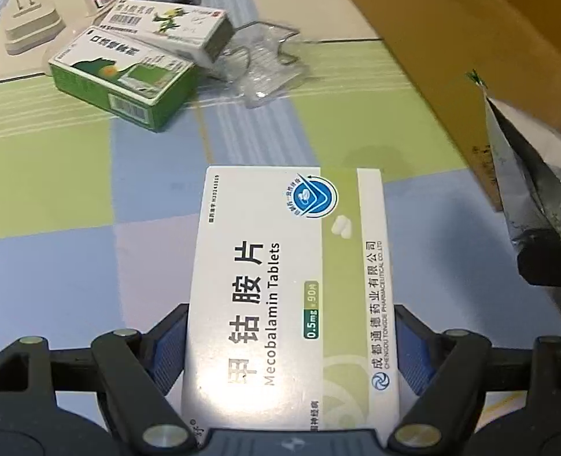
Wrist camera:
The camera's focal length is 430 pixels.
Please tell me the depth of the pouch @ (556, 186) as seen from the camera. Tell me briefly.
In this image, the depth of the pouch @ (556, 186) is roughly 0.139 m.
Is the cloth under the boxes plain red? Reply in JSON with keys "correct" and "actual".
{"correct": false, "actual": "checked in blue and green"}
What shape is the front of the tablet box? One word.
Rectangular
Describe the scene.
A black gripper is positioned around a white and green box of Mecobalamin Tablets lying on a checked cloth. Two smaller boxes and a piece of clear plastic lie behind it. A brown surface and a silvery packet are visible on the right.
